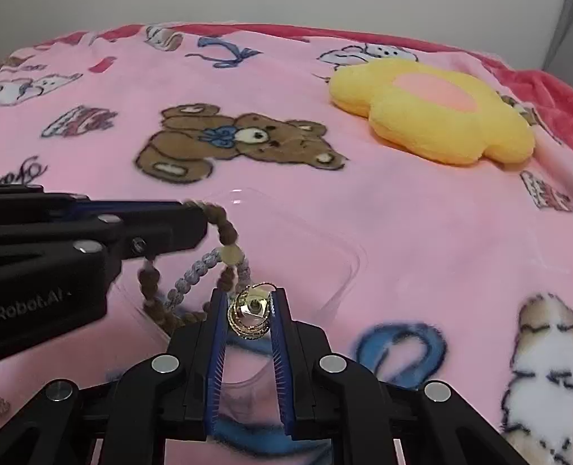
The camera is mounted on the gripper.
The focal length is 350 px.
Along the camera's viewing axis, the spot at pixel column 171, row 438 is 65mm out.
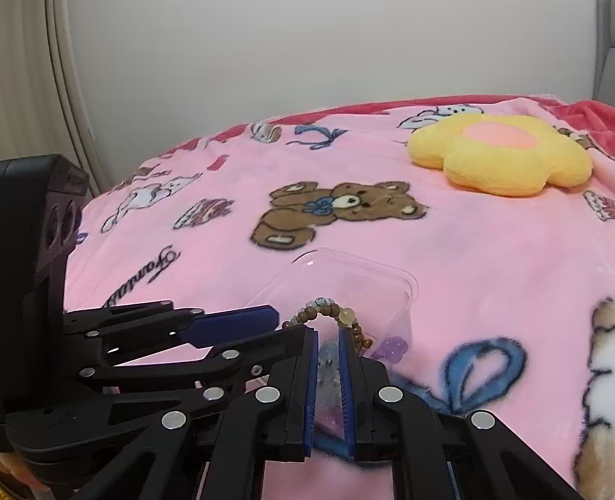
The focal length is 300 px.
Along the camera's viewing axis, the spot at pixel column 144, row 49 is 1255mm out.
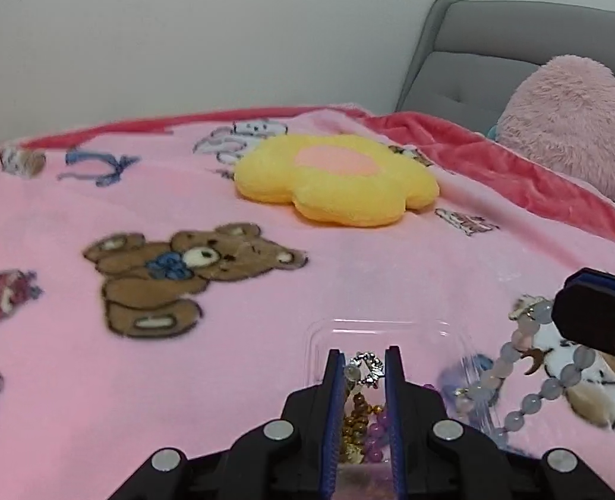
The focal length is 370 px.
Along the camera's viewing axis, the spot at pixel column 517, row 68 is 888mm out.
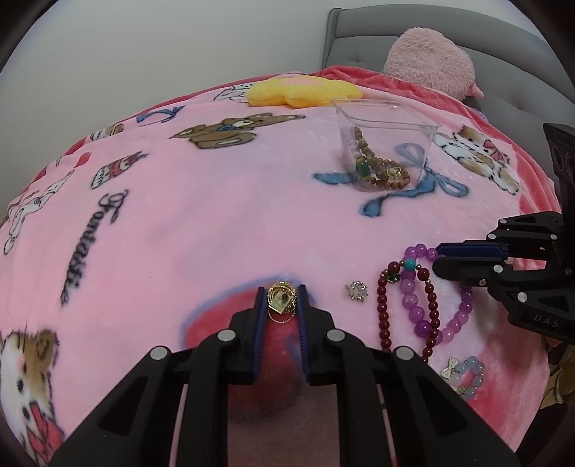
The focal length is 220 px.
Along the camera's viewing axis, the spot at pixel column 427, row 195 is 189mm out.
